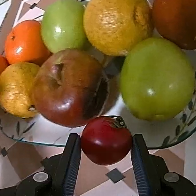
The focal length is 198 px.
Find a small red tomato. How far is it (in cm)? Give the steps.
Location: (106, 140)
Opposite edges: (106, 115), (106, 165)
Apparent size = 165 - 115 = 50 px
Real size ~ 3.0 cm
Distance = focal length * real size / apparent size = 198 * 3.0 / 50 = 11.9 cm
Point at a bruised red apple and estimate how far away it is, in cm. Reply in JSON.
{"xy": [71, 92], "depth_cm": 13.9}
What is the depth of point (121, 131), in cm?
11.3
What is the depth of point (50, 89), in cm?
14.4
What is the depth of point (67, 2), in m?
0.18
